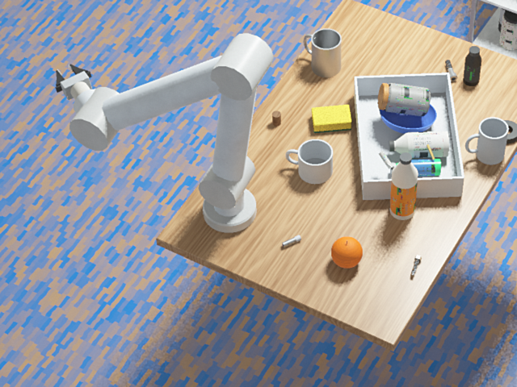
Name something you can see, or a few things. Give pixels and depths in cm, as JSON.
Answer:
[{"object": "bottle", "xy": [404, 189], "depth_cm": 360.2}, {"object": "jar", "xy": [404, 99], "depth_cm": 381.8}]

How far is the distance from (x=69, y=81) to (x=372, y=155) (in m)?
0.853

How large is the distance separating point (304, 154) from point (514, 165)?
1270mm

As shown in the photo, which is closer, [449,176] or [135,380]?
[449,176]

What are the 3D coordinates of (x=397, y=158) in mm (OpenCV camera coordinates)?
(372, -94, 3830)

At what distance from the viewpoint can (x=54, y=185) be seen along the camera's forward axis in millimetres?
4865

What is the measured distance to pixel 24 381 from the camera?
14.315 ft

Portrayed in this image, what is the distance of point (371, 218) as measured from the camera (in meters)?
3.706

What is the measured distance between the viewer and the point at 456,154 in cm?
379.7

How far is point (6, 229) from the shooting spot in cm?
474.9

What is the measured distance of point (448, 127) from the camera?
12.773 ft

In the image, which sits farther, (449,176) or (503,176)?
(503,176)

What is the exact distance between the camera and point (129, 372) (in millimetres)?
4370

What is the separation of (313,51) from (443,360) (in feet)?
3.488

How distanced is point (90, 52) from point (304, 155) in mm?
1689

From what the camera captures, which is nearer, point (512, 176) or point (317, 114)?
point (317, 114)

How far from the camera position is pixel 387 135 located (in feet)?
12.739

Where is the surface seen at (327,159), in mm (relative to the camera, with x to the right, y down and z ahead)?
(185, -92, 3821)
